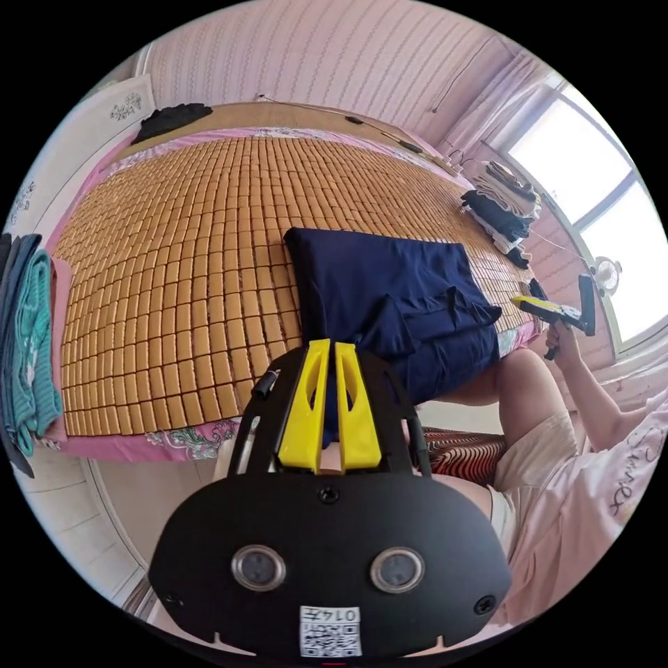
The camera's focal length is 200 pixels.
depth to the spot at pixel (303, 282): 12.2 inches
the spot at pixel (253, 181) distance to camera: 14.6 inches
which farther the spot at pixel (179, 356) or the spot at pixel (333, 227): the spot at pixel (333, 227)
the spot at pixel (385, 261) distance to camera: 15.4 inches
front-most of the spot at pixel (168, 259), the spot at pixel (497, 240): the spot at pixel (168, 259)
